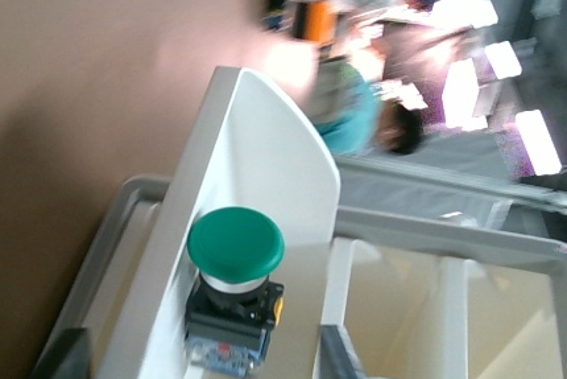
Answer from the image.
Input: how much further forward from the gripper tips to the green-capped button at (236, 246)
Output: 0.5cm
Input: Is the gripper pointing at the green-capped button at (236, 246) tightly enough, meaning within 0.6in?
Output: no
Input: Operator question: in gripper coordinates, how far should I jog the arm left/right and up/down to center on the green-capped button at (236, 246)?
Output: 1.0cm to the right, then 3.2cm up
